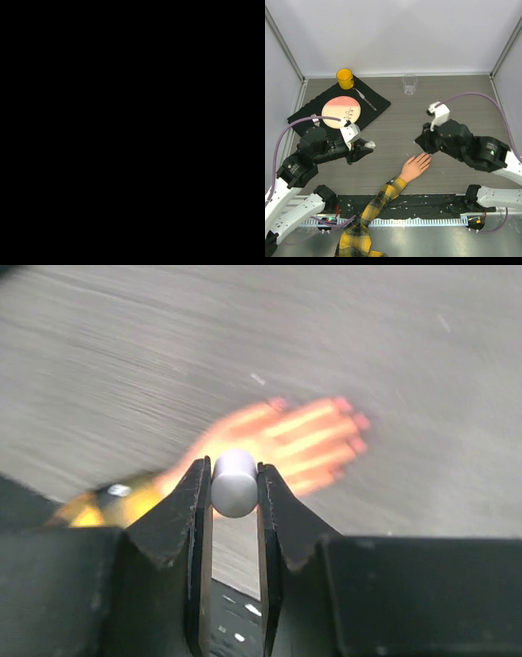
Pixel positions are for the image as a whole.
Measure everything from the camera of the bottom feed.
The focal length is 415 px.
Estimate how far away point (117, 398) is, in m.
0.427
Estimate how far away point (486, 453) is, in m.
0.341
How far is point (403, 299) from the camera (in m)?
0.372
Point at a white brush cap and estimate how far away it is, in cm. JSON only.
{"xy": [235, 485], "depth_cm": 12.4}
